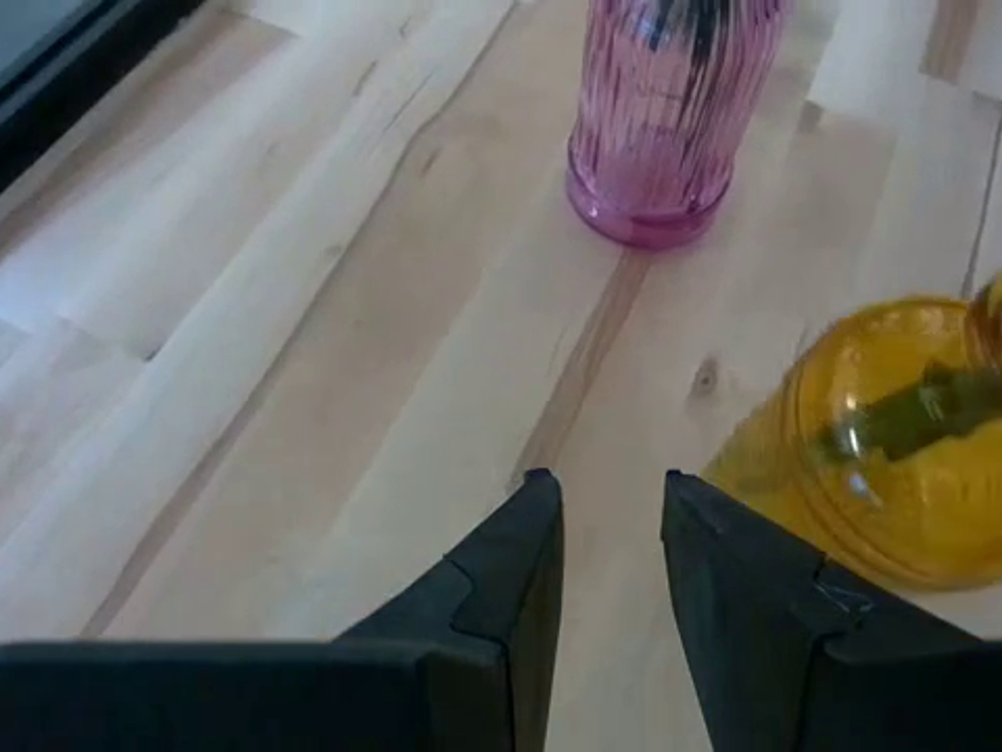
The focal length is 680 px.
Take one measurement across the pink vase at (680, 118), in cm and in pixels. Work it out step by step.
Physical size ≈ 5.6 cm
Edges: (582, 103), (747, 129)
Size in the image = √((747 - 582)² + (129 - 103)²) = 167 px
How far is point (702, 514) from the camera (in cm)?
8.8
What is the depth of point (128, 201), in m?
0.262
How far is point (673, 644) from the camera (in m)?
0.205
